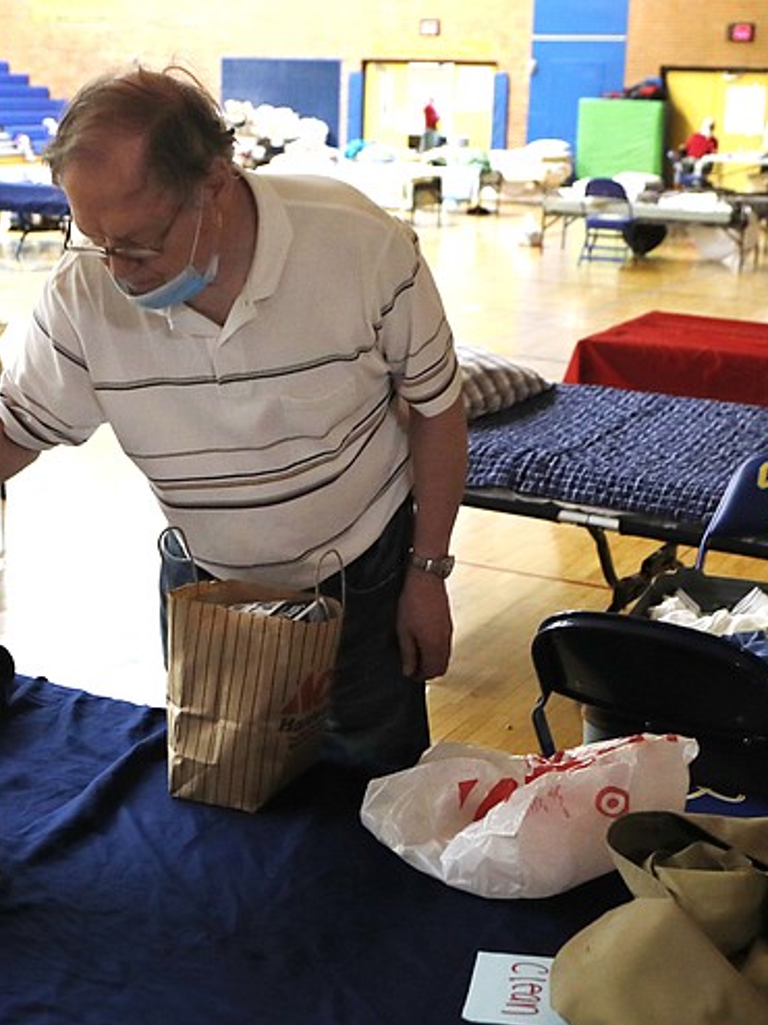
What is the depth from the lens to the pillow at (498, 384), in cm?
441.0
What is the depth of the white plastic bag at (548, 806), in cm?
155.7
